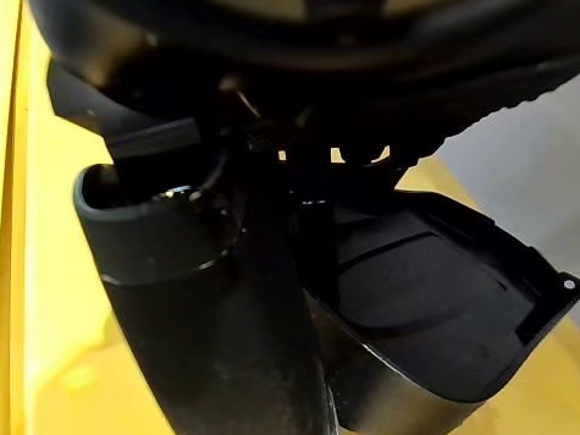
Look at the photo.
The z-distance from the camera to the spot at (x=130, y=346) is 7 cm.
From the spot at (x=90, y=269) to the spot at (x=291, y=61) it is 13 cm.
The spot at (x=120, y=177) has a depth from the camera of 6 cm.
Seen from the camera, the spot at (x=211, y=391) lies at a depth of 7 cm.
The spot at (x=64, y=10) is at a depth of 5 cm.
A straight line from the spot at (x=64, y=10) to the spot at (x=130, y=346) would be 5 cm long.
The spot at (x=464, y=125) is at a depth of 7 cm.
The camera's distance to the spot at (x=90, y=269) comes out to 15 cm.
